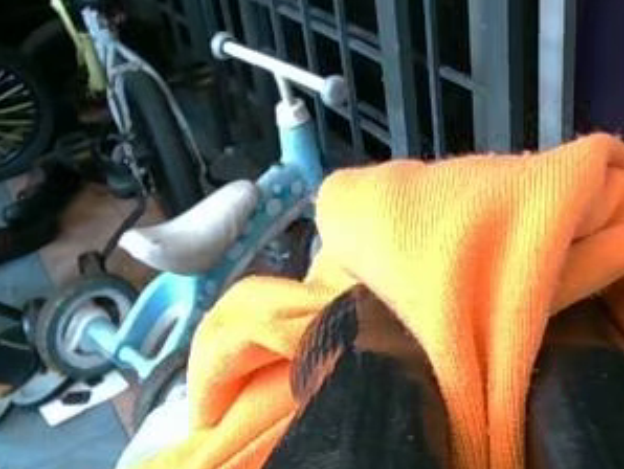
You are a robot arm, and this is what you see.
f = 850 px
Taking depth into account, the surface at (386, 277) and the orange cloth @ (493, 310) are 1.1cm apart.
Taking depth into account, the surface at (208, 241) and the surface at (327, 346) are 116.0cm apart.
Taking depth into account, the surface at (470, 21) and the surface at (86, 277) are 69.4cm apart.
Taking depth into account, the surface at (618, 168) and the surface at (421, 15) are 113.4cm apart.
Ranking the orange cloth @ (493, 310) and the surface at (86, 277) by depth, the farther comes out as the surface at (86, 277).
